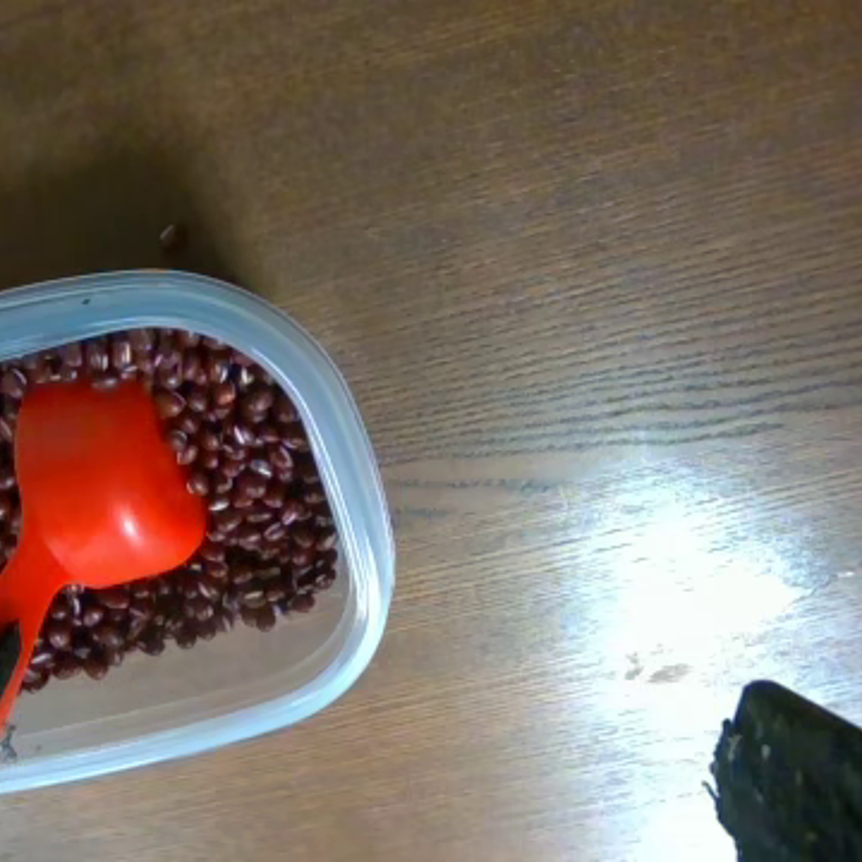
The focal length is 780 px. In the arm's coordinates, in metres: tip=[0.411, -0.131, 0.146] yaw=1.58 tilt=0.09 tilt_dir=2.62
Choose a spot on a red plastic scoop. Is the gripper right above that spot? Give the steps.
Red plastic scoop: pixel (116, 513)
Spot straight below the gripper: (347, 464)
Error right in the picture ≈ -0.054 m
Error up in the picture ≈ -0.017 m
Picture right, in the arm's axes = (cos(yaw), sin(yaw)) = (cos(1.58), sin(1.58)) = (-0.009, 1.000)
Picture up, in the arm's axes = (-sin(yaw), cos(yaw)) = (-1.000, -0.009)
Move = error right * picture right + error up * picture up = -0.054 * (-0.009, 1.000) + (-0.017) * (-1.000, -0.009) = (0.017, -0.054) m
Goal = tip + move = (0.411, -0.131) + (0.017, -0.054) = (0.428, -0.185) m
Length of the move = sqrt(0.017^2 + (-0.054)^2) = 0.057 m
Lined up (within 0.02 m)? 0.057 >= 0.02, so no
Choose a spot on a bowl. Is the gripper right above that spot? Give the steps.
Bowl: pixel (185, 702)
Spot straight below the gripper: (347, 464)
Error right in the picture ≈ -0.043 m
Error up in the picture ≈ -0.074 m
Picture right, in the arm's axes = (cos(yaw), sin(yaw)) = (cos(1.58), sin(1.58)) = (-0.009, 1.000)
Picture up, in the arm's axes = (-sin(yaw), cos(yaw)) = (-1.000, -0.009)
Move = error right * picture right + error up * picture up = -0.043 * (-0.009, 1.000) + (-0.074) * (-1.000, -0.009) = (0.074, -0.042) m
Goal = tip + move = (0.411, -0.131) + (0.074, -0.042) = (0.485, -0.173) m
Length of the move = sqrt(0.074^2 + (-0.042)^2) = 0.085 m
Lined up (within 0.02 m)? 0.085 >= 0.02, so no
